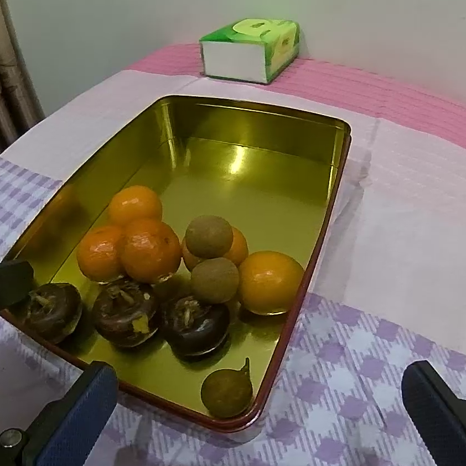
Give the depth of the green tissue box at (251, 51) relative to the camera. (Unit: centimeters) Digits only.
36.5
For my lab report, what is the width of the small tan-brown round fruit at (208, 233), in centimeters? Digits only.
2.6
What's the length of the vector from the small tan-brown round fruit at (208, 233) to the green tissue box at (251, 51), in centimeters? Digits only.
31.5
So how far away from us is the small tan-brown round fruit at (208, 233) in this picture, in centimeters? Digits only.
17.4
